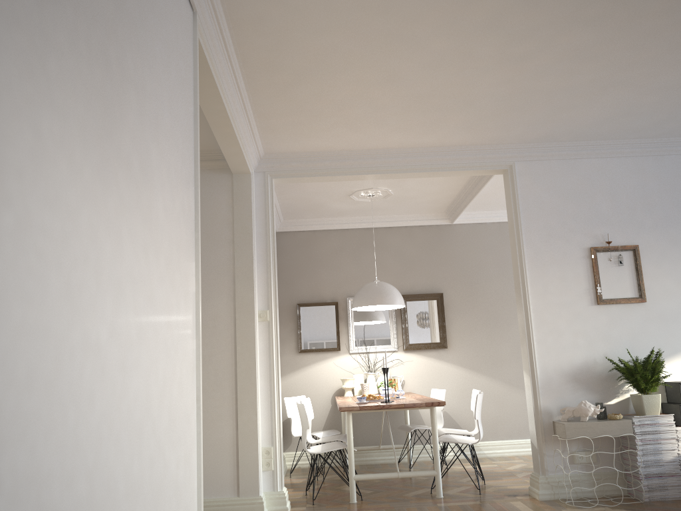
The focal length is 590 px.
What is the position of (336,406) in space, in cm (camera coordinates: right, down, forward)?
(-5, 159, 660)

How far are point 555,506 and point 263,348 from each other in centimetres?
242

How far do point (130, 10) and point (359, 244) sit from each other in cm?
529

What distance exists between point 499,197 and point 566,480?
10.0 feet

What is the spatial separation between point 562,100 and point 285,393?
4218 mm

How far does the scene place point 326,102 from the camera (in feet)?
12.8

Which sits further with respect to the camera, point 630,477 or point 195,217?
point 630,477

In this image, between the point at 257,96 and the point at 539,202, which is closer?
the point at 257,96

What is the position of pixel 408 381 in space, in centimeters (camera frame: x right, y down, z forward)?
(77, 132, 667)

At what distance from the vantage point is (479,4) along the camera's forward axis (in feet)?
9.59

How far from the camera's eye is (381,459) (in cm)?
647

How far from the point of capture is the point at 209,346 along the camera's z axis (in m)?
4.46

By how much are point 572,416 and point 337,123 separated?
276 centimetres

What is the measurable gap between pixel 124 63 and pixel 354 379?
5.27m

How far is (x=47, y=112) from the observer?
1.17m

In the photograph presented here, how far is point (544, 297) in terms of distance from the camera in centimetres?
472

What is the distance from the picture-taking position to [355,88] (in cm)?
374

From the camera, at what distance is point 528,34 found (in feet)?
10.6

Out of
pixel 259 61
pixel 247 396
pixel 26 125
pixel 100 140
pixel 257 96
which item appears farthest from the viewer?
pixel 247 396

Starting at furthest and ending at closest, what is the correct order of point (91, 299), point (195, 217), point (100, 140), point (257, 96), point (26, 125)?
point (257, 96), point (195, 217), point (100, 140), point (91, 299), point (26, 125)

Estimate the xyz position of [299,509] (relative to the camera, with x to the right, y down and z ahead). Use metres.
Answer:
(-0.31, 1.88, 4.53)

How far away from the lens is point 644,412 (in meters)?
4.35

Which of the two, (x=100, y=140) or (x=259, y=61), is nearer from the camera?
(x=100, y=140)
